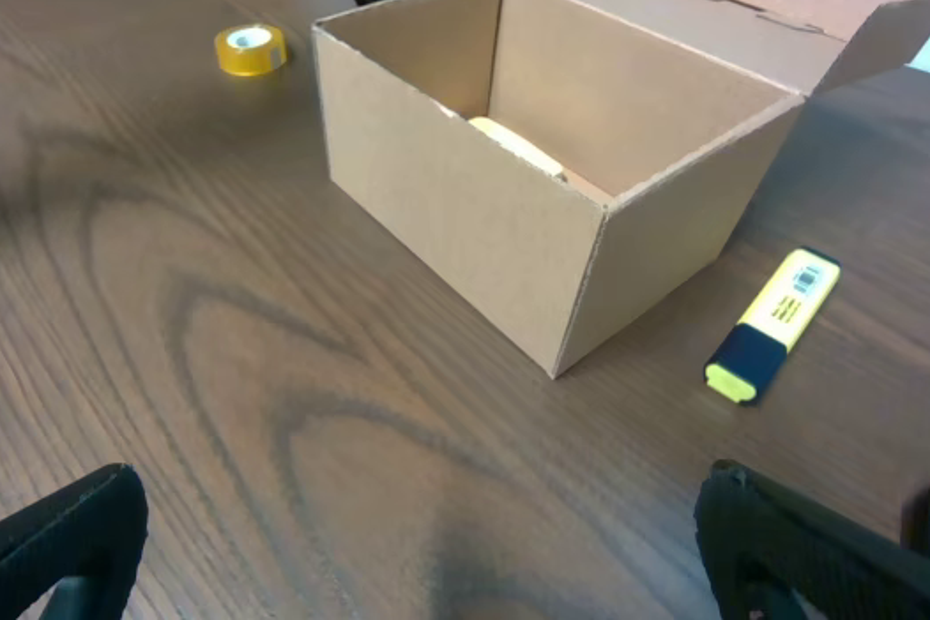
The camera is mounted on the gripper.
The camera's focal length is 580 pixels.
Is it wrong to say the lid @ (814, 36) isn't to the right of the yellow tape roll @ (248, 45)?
yes
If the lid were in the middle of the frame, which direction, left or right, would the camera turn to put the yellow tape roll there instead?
left
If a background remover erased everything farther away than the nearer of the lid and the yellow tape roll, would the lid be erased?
no
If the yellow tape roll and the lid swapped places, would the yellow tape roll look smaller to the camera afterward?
no
